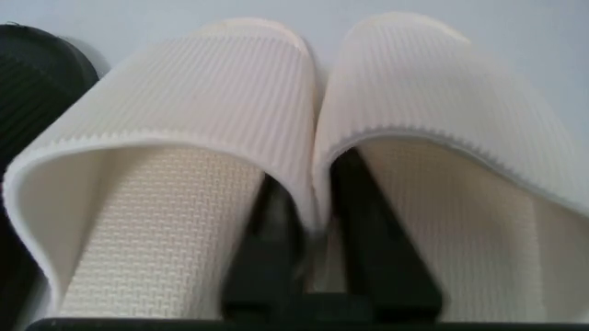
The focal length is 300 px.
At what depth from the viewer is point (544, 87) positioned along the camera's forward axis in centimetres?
17.6

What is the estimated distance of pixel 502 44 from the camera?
189 mm

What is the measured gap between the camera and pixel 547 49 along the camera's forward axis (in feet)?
0.618

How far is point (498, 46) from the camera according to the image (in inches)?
7.41
